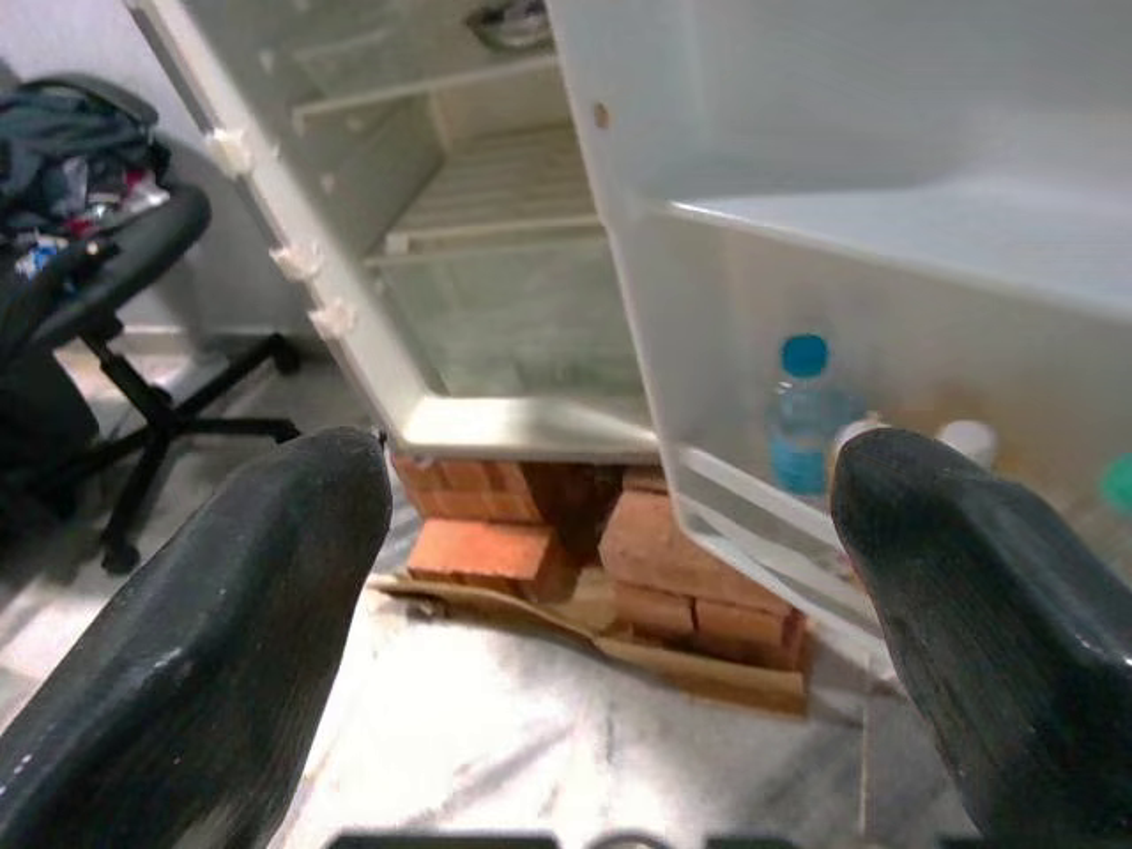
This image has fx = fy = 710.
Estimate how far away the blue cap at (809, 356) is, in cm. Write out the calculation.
Physical size ≈ 3.3 cm
Opposite edges: (780, 356), (826, 356)
Size in pixels = 826 − 780 = 46 px
Distance from the camera = focal length × physical size / size in pixels = 710 × 3.3 / 46 = 50.9 cm
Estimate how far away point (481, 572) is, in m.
0.987
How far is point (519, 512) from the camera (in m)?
1.008
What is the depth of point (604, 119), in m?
0.411
